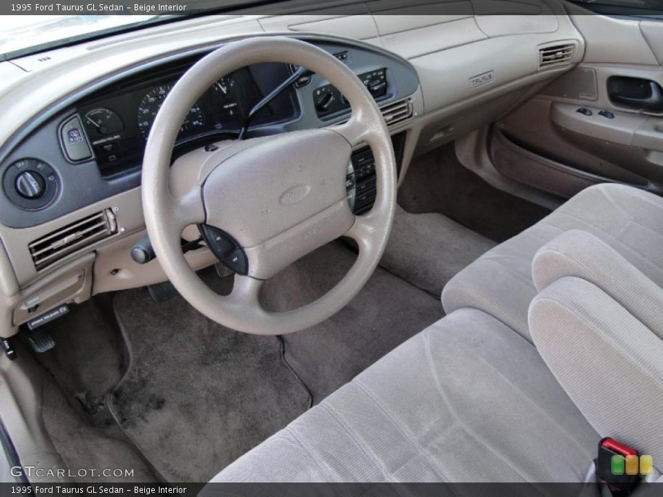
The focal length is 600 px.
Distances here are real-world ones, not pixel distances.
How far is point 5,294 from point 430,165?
1.88 metres

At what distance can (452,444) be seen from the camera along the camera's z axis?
109 cm

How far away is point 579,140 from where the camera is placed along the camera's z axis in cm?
239

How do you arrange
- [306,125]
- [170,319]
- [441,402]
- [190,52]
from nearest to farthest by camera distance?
[441,402] < [190,52] < [306,125] < [170,319]

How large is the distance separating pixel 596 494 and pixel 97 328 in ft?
4.87

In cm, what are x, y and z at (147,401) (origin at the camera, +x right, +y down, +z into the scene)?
(-56, 46, 182)

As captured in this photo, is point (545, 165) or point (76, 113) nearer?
point (76, 113)

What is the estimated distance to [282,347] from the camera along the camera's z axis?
2.02 m

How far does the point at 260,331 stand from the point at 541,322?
1.73 ft

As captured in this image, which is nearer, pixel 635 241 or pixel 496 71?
pixel 635 241

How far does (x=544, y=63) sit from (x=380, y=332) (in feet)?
3.85

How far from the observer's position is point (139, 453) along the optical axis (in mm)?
1698

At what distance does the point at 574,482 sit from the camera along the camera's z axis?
1.04m

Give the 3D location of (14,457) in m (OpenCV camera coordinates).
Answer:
(-0.74, 0.49, 1.39)

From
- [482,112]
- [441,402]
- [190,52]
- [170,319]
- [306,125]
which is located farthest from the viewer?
[482,112]

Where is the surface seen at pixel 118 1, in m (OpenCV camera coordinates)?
(-0.54, -0.62, 1.52)

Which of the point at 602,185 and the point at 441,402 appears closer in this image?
the point at 441,402

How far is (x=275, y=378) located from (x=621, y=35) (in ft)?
5.68

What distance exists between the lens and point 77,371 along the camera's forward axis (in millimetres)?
1807

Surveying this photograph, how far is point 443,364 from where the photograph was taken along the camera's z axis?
124 centimetres

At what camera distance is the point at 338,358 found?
1973 millimetres

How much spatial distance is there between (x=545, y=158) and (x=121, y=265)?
6.03 feet

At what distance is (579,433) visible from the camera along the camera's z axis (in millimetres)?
1108
